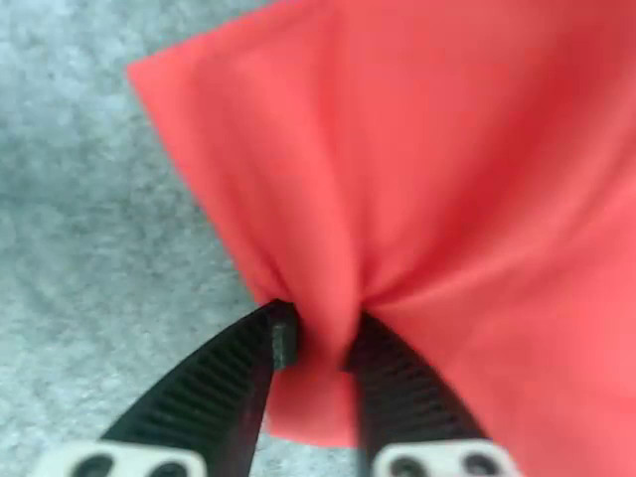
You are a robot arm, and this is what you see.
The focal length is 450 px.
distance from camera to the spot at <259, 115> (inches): 3.5
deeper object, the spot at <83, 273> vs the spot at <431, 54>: spot at <83, 273>
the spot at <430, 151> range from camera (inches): 3.9
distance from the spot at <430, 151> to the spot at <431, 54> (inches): 0.8
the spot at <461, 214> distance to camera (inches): 4.2
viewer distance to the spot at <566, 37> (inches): 3.4
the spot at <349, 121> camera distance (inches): 3.7
